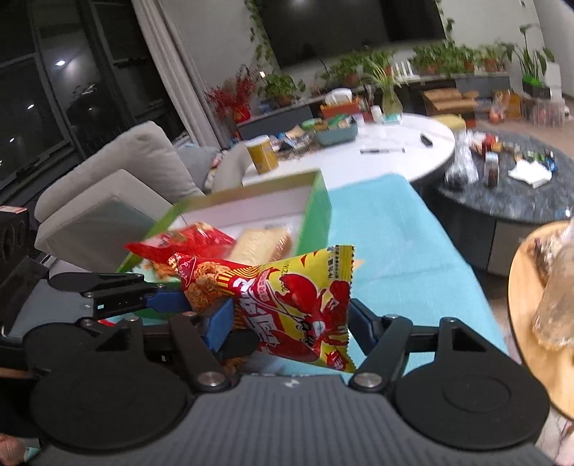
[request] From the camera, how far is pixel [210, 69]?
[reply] 205.2 centimetres
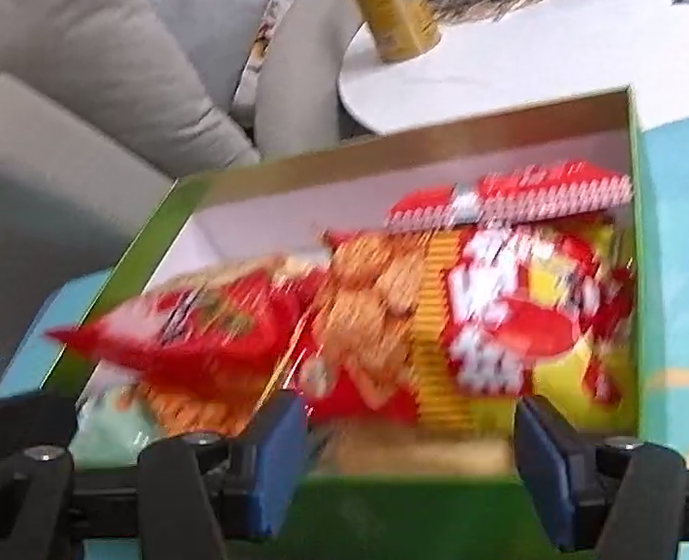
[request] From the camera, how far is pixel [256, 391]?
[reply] 27.4 centimetres
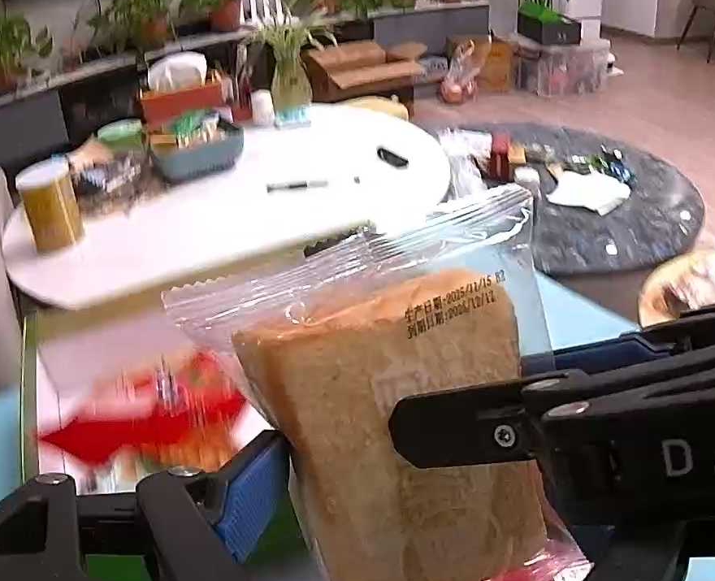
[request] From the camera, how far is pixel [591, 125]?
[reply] 238.2 centimetres
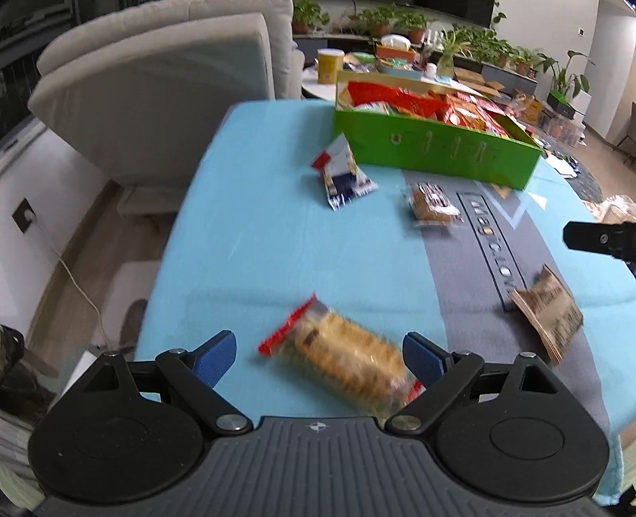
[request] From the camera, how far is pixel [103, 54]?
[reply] 32.8 centimetres
